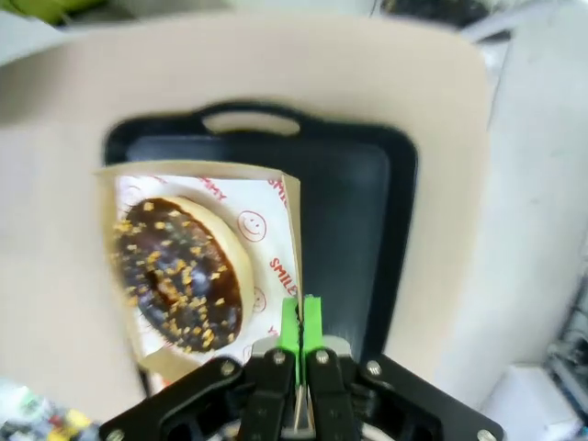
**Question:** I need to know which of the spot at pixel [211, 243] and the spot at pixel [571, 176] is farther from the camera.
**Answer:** the spot at pixel [571, 176]

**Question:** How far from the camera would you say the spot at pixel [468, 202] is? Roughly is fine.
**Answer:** ~29 cm

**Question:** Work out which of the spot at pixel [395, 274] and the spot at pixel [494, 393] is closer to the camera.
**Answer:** the spot at pixel [395, 274]

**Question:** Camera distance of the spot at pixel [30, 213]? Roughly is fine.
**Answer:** ~33 cm

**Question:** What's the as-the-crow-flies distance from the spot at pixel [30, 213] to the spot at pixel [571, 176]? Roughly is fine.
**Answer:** ~170 cm

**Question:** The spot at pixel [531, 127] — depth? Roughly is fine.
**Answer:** ~103 cm

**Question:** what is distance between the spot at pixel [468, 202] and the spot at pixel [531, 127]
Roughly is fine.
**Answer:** ~111 cm

